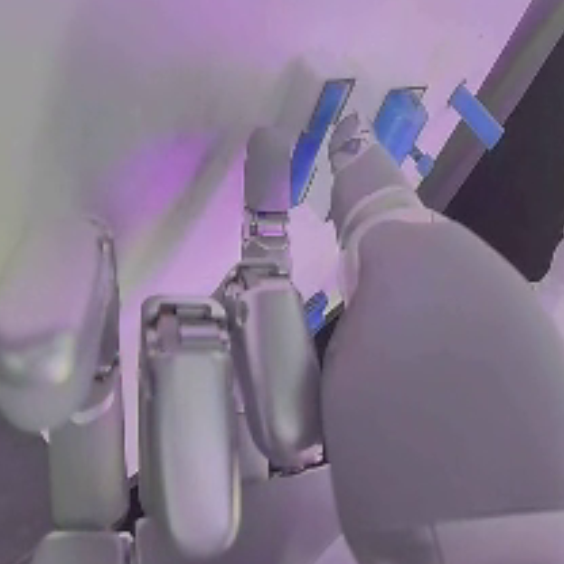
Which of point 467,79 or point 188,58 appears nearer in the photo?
point 188,58

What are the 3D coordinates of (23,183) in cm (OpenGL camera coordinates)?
(-6.3, 1.8, -7.5)

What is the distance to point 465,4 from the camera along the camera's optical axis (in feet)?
0.54

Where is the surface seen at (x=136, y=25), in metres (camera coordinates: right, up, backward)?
(-0.034, 0.045, -0.071)

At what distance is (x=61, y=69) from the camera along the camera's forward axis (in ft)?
0.21

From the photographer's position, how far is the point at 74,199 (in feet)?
0.30

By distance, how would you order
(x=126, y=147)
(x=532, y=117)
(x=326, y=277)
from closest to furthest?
(x=126, y=147) → (x=326, y=277) → (x=532, y=117)

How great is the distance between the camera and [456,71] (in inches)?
8.70

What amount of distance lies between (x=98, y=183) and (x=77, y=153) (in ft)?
0.04

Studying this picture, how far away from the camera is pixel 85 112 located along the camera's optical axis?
77 mm

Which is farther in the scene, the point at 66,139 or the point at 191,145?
the point at 191,145

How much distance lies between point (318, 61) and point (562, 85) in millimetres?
694

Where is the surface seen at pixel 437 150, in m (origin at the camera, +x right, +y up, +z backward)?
(0.152, 0.103, -0.328)

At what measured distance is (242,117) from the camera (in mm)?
117

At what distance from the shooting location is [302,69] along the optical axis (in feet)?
0.39

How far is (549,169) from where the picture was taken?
0.60 m

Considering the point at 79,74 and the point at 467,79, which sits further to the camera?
the point at 467,79

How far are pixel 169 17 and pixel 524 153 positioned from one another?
30.33 inches

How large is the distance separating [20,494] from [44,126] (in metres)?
0.21

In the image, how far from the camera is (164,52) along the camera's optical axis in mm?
81

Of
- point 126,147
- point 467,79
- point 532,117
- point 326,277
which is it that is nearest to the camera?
point 126,147

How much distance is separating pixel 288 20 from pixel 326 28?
0.02m

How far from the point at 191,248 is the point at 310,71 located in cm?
7.3
